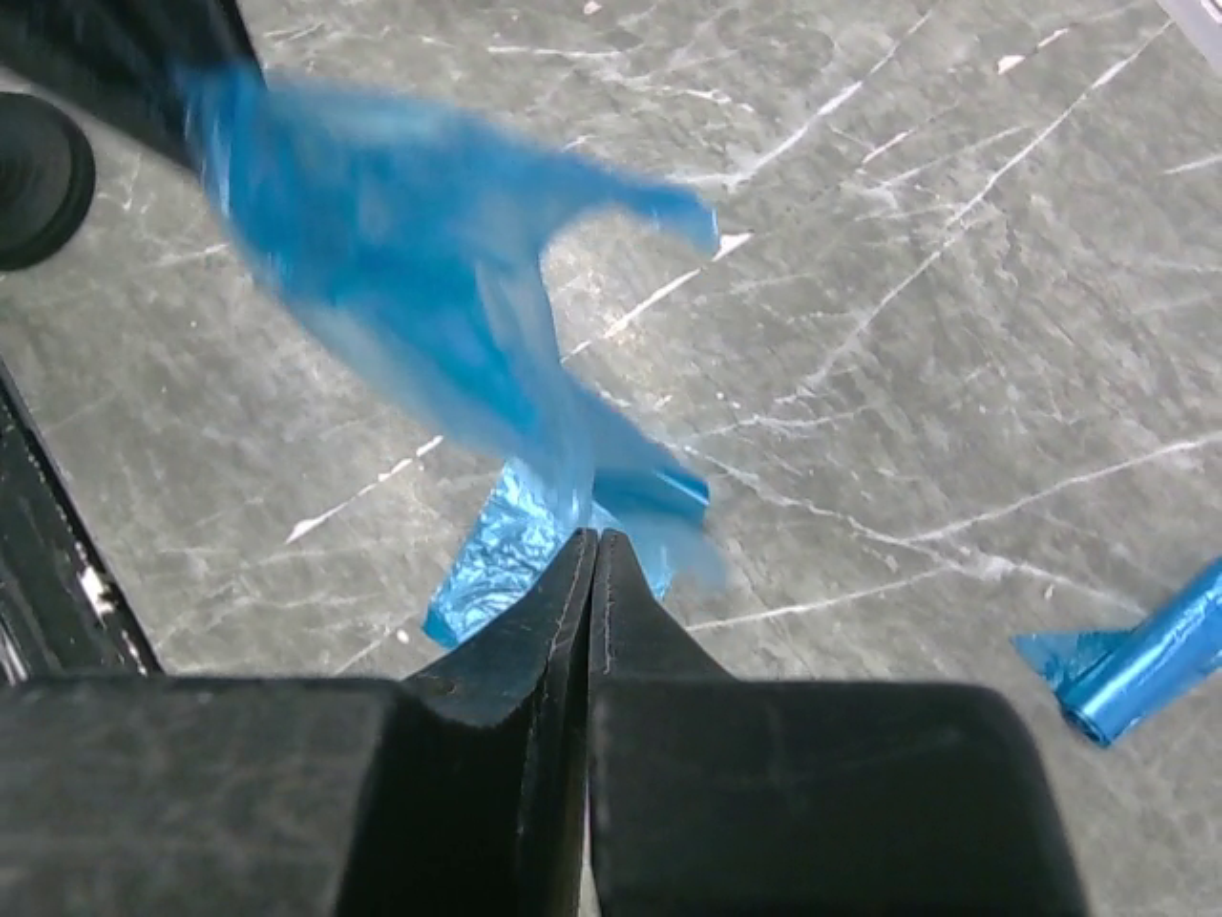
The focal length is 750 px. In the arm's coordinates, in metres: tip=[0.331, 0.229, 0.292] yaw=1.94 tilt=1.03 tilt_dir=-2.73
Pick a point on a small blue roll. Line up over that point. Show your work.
Small blue roll: at (1114, 679)
Going straight down, the gripper lands at: (655, 560)
Error right in the picture ≈ 0.234 m
Error up in the picture ≈ -0.060 m
Picture right, in the arm's axes = (cos(yaw), sin(yaw)) = (cos(1.94), sin(1.94)) = (-0.361, 0.933)
Picture up, in the arm's axes = (-sin(yaw), cos(yaw)) = (-0.933, -0.361)
Move = error right · picture right + error up · picture up = 0.234 · (-0.361, 0.933) + (-0.060) · (-0.933, -0.361) = (-0.028, 0.240) m
Goal = tip + move = (0.331, 0.229) + (-0.028, 0.240) = (0.303, 0.469) m
Length of the move = √((-0.028)² + 0.240²) = 0.242 m
Lined up already (within 0.02 m)? 0.242 ≥ 0.02, so no
